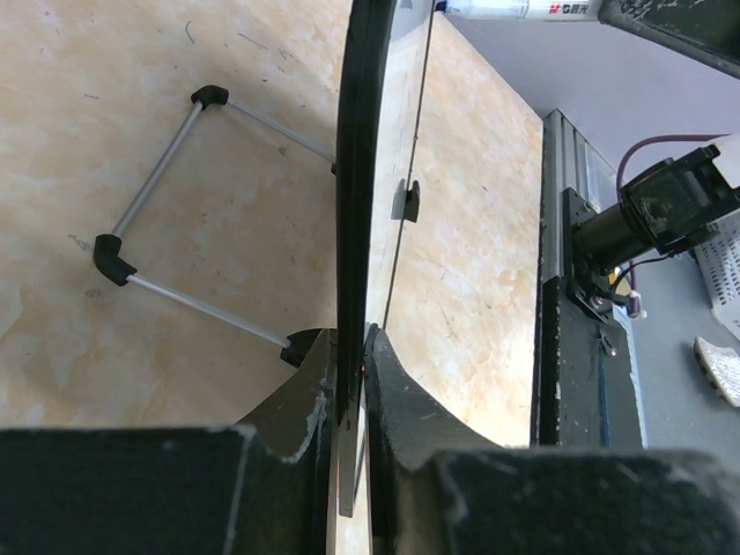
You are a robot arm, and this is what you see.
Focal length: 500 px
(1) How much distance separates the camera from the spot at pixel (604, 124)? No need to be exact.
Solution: I'd say 0.79m.
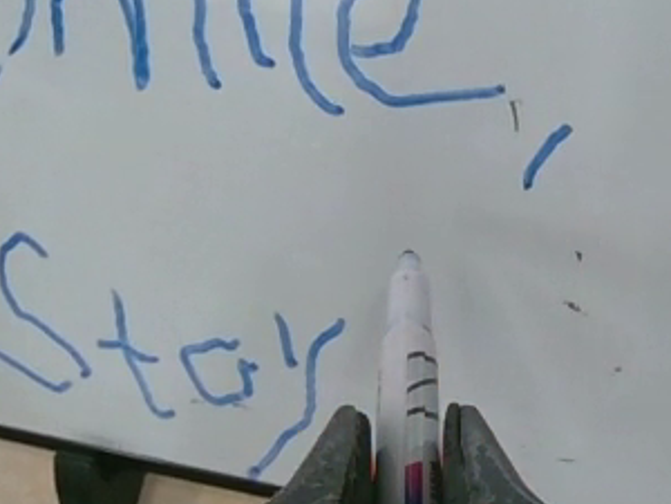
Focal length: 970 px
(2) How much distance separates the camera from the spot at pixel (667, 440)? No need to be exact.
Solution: I'd say 0.24m.
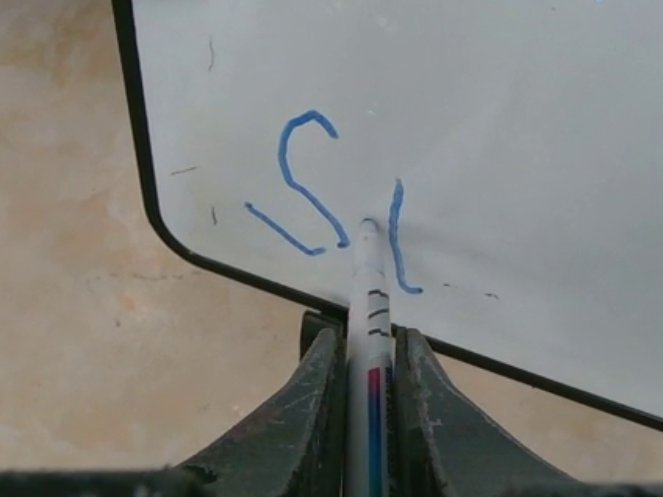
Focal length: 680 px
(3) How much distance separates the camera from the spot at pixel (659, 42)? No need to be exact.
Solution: I'd say 0.14m.
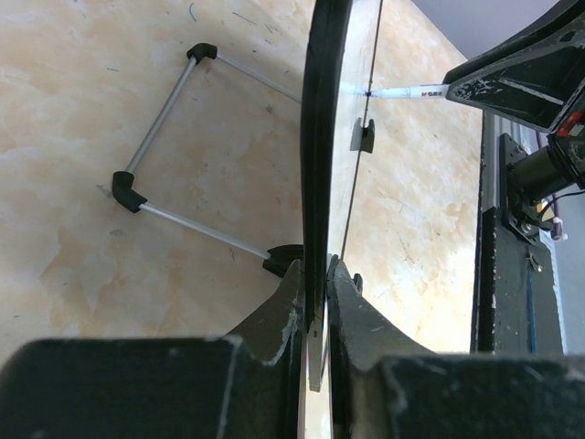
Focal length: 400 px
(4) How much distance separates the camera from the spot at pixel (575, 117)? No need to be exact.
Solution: I'd say 0.26m.
